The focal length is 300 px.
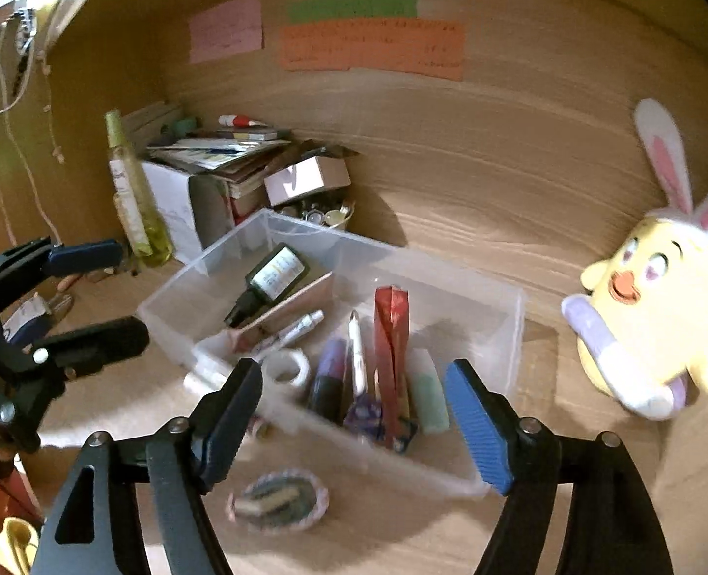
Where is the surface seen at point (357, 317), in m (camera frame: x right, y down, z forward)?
(0.003, 0.028, 0.279)

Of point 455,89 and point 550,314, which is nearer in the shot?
point 455,89

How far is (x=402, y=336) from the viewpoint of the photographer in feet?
0.706

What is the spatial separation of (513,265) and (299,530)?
0.344m

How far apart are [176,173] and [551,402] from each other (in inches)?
16.59

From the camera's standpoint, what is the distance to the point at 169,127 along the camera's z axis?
359 mm

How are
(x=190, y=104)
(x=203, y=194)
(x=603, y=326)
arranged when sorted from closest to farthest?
(x=603, y=326)
(x=203, y=194)
(x=190, y=104)

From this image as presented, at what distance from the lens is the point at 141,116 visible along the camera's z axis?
330 mm

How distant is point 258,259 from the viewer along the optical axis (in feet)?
1.015

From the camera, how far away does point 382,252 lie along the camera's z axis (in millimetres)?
255

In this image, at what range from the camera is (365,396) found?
20.7cm

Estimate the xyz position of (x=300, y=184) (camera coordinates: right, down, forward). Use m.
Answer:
(-0.056, -0.108, 0.302)

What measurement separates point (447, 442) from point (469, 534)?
0.252 feet

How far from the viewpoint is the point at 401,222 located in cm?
36.4

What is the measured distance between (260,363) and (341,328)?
83 millimetres

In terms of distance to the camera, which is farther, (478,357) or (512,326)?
(478,357)

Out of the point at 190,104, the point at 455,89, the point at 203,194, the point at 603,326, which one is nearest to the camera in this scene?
the point at 603,326

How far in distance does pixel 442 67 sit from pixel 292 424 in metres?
0.332

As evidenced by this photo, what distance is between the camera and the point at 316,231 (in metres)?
0.276

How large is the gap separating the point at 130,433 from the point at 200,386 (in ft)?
0.286

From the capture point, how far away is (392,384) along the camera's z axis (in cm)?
20.6

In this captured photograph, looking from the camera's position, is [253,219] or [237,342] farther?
[253,219]

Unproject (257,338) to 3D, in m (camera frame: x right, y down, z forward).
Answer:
(-0.083, 0.044, 0.249)
